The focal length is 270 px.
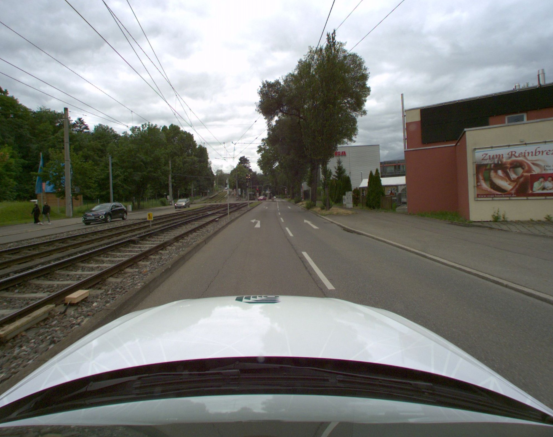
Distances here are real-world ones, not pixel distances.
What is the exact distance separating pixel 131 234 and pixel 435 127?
19174 millimetres

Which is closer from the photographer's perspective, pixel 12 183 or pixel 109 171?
pixel 12 183

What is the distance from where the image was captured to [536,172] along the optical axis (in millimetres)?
11150

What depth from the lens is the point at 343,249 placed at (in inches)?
319

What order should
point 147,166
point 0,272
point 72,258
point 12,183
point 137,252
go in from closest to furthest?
point 0,272 → point 72,258 → point 137,252 → point 12,183 → point 147,166

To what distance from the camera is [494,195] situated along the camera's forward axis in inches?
465

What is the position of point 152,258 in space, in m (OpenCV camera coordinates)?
(-3.26, 1.03, 6.84)

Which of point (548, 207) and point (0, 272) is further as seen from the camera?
point (548, 207)

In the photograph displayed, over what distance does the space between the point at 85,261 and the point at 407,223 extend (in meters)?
13.0

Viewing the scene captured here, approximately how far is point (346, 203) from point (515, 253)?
2180 cm

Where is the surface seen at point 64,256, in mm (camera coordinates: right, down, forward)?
(-5729, 1013, 6843)

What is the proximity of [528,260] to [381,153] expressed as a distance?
6390 centimetres

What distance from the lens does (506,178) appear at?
1155 centimetres

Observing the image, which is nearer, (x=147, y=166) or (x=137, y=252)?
(x=137, y=252)

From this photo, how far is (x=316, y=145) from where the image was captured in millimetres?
20888

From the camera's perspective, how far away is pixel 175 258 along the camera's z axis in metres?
5.81

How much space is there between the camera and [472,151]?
11955 mm

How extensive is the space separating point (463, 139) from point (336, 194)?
2320cm

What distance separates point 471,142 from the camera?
11.9 metres

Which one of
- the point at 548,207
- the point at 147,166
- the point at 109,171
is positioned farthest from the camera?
the point at 147,166

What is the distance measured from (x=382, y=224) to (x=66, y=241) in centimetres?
1380

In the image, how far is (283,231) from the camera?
11.9 meters

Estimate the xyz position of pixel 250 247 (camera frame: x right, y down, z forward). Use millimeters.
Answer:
(-817, 839, 8061)
